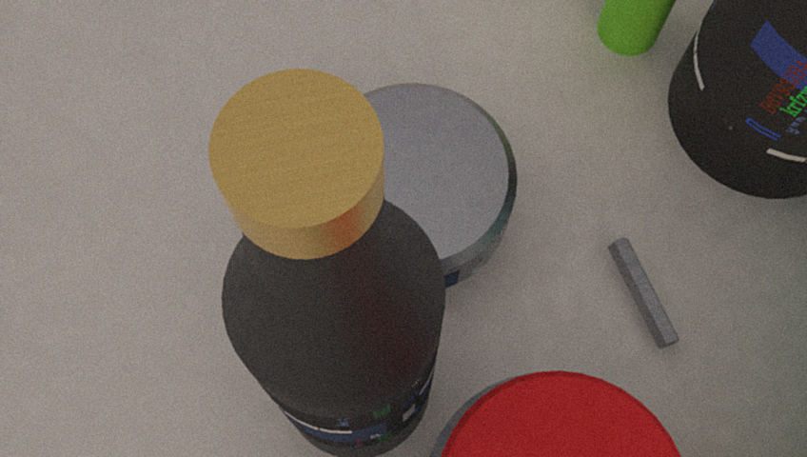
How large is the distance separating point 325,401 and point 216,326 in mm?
161

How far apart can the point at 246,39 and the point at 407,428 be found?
201mm

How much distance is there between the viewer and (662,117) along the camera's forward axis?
41.5 cm

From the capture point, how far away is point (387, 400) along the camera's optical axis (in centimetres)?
25.0

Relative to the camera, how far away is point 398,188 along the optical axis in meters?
0.366

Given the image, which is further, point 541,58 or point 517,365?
point 541,58

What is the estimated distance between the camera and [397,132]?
1.227ft

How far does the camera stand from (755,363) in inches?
14.87

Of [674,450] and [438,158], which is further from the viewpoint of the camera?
[438,158]

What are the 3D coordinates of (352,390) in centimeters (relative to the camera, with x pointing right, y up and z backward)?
(-1.3, -4.1, -22.9)

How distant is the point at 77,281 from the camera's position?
38.9cm

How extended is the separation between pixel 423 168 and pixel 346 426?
0.427 feet

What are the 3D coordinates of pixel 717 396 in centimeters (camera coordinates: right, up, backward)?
(12.8, -6.9, -37.3)

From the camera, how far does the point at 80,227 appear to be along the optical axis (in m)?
0.397

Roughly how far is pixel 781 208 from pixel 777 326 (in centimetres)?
5.3

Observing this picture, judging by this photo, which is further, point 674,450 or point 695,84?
point 695,84

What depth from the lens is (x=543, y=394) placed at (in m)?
0.256
